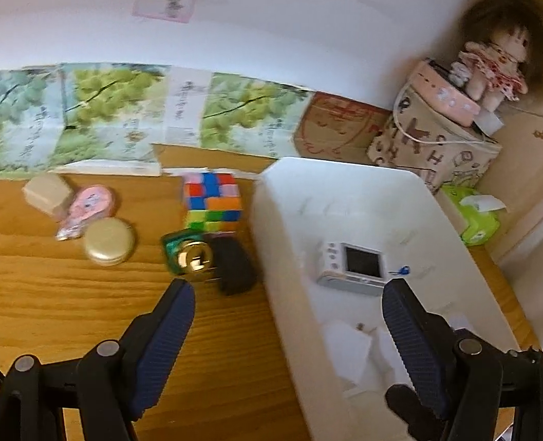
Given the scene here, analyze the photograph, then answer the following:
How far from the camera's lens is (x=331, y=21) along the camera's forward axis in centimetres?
36.8

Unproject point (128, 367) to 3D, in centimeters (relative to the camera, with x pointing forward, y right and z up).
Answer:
(7.1, -3.8, -3.9)

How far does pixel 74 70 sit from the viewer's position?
12.63 inches

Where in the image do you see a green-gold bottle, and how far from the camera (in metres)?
(188, 259), 0.278 metres

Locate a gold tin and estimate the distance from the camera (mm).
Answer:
(109,241), 286 mm

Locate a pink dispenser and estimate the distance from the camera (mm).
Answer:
[90,208], 299 mm

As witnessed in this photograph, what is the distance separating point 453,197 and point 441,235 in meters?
0.137

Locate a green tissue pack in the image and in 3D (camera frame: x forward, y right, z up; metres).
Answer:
[475, 213], at (0.451, 0.341, 0.007)

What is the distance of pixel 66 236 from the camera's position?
0.914 feet

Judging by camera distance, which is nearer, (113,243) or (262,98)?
(113,243)

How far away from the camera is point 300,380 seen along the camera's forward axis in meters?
0.251

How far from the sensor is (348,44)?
0.403 meters

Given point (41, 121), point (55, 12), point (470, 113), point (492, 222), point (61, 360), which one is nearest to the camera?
point (61, 360)

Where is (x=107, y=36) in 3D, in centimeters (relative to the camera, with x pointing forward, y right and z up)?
(30.5, -20.8, 22.3)

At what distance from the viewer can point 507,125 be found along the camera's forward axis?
1.478 feet

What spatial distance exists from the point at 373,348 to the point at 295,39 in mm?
400

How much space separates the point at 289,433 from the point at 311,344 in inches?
3.85

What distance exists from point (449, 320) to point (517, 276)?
0.268 m

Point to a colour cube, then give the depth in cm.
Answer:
(214, 200), 31.4 cm

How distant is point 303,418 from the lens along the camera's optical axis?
24.9 cm

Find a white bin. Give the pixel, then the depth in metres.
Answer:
(449, 228), 0.364 metres

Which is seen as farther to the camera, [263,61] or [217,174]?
[263,61]

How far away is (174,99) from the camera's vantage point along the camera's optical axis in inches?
16.09
